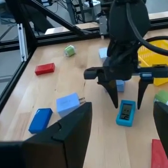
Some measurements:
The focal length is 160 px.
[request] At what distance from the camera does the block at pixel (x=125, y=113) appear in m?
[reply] about 0.344 metres
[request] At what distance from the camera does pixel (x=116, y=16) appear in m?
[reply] about 0.231 metres
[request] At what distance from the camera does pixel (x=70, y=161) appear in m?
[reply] about 0.068 metres
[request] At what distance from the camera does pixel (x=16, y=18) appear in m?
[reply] about 0.652 metres
